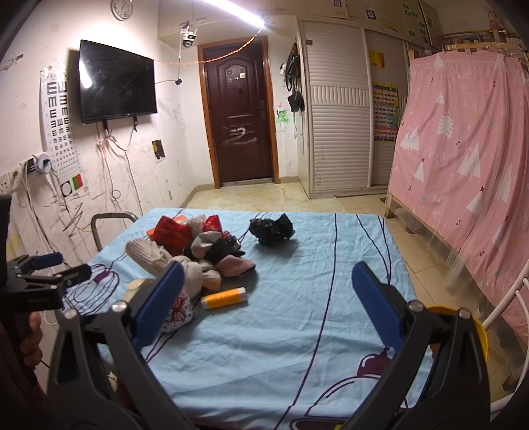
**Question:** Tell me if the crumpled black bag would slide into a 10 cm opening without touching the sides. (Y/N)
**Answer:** Y

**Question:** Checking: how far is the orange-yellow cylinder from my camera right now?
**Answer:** around 22.8 cm

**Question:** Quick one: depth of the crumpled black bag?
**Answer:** around 32.4 cm

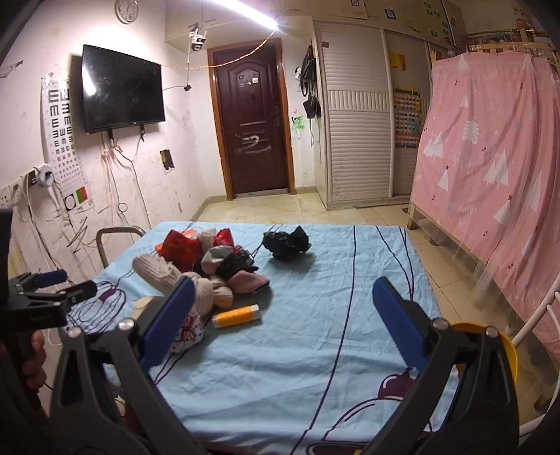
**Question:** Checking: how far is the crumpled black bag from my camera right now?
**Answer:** around 32.4 cm

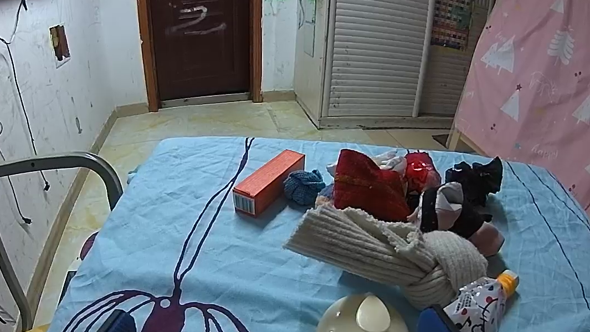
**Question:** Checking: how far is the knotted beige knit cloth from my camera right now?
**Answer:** around 20.3 cm

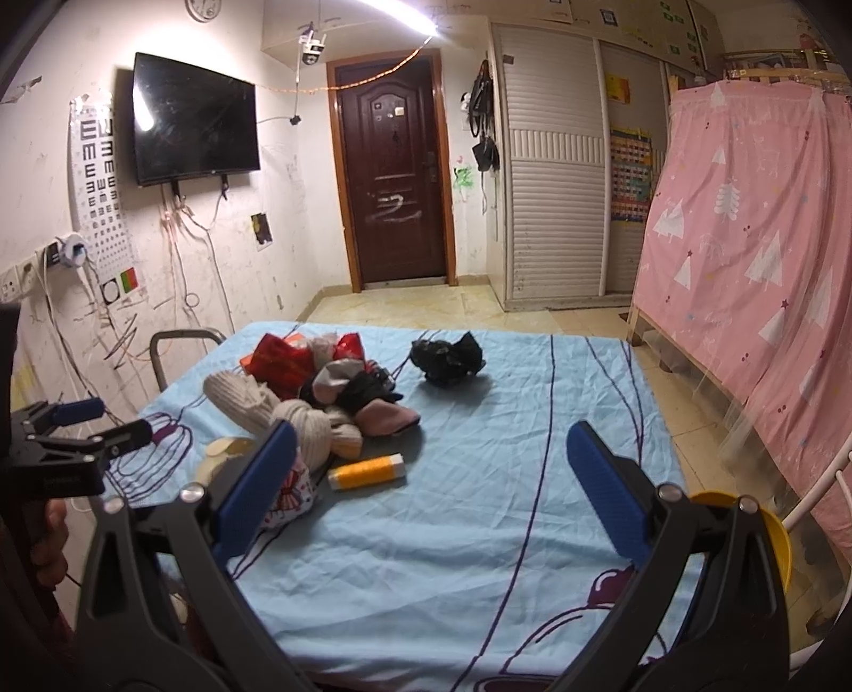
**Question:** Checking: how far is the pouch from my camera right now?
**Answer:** around 18.7 cm

